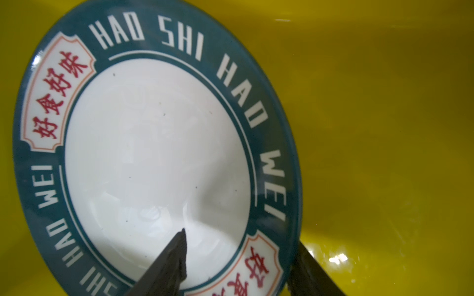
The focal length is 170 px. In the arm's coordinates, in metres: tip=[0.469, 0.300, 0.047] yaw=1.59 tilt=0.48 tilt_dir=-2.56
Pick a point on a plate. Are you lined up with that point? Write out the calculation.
Plate: pixel (153, 144)
Spot straight below the gripper: (233, 234)
Error right in the picture ≈ -0.053 m
Error up in the picture ≈ 0.050 m
Picture right, in the arm's axes = (cos(yaw), sin(yaw)) = (cos(1.59), sin(1.59)) = (-0.019, 1.000)
Picture up, in the arm's axes = (-sin(yaw), cos(yaw)) = (-1.000, -0.019)
Move = error right * picture right + error up * picture up = -0.053 * (-0.019, 1.000) + 0.050 * (-1.000, -0.019) = (-0.049, -0.054) m
New position = tip + move = (0.469, 0.300) + (-0.049, -0.054) = (0.420, 0.246) m
Distance to move = sqrt((-0.049)^2 + (-0.054)^2) = 0.073 m
Lined up (within 0.02 m)? 0.073 >= 0.02, so no
